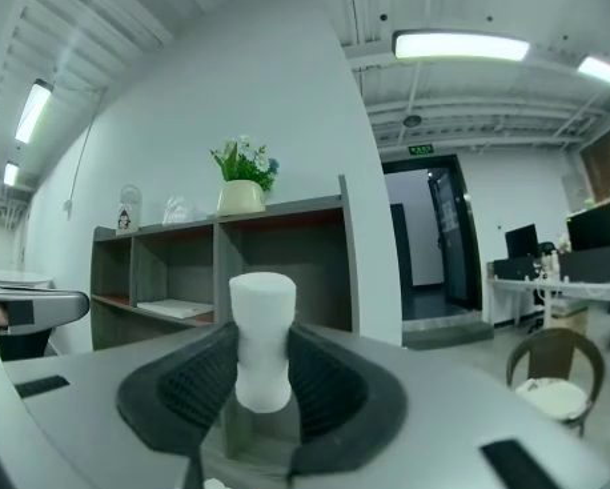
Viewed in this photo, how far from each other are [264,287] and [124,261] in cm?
81.6

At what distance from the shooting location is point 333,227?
44.7 centimetres

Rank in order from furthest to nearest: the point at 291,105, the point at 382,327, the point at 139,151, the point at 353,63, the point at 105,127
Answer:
the point at 353,63 > the point at 105,127 > the point at 139,151 > the point at 291,105 > the point at 382,327

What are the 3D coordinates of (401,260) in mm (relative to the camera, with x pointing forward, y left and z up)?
(3376, -1636, -280)

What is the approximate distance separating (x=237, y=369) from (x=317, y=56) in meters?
0.81

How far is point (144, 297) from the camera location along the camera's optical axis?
450 millimetres

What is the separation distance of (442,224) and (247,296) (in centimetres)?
396.8

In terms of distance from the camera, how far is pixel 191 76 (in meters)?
0.65

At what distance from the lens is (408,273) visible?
3.33 m

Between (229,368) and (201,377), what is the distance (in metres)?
0.03

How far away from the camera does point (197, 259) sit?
1.706ft

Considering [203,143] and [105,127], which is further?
[105,127]

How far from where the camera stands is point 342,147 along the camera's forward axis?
0.47m

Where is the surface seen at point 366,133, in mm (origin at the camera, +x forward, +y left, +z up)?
(464, -163, 270)

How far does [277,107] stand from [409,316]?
3467mm

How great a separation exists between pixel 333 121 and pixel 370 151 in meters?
0.13

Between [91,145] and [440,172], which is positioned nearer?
[91,145]

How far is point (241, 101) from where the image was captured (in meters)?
0.56

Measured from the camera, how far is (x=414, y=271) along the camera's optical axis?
3.32 metres

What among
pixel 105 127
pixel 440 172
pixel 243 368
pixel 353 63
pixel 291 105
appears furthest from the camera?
pixel 440 172

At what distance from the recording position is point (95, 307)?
478 millimetres

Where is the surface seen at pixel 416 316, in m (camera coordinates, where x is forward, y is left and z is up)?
(3.078, -1.793, -1.144)

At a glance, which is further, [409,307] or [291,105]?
[409,307]
